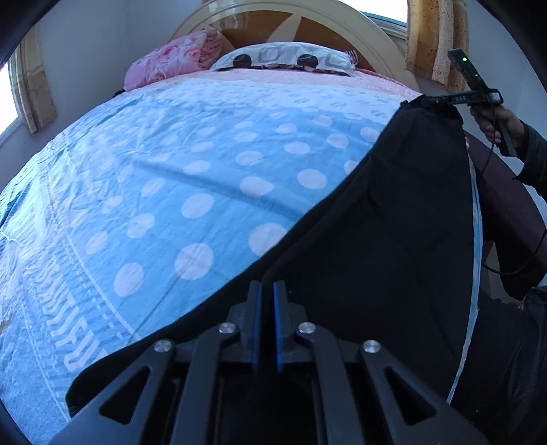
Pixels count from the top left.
From the camera's viewpoint, the farther of the spot at [312, 114] and the spot at [345, 301] is the spot at [312, 114].
The spot at [185, 237] appears at a camera distance of 0.160 m.
From the lens, the spot at [412, 315] is about 0.108 m away.
The spot at [255, 323] lies at roughly 0.080 m from the camera.
Along the viewing axis, the spot at [269, 104] lies beyond the spot at [387, 238] by 0.194 m.
In the real scene, the spot at [412, 315] and the spot at [185, 237] are separated by 0.179 m, point to point.
The actual distance between the spot at [387, 238] and the spot at [269, 104] is close to 0.327 m.
The estimated distance from the spot at [345, 301] to the spot at [312, 114] is 0.287 m.
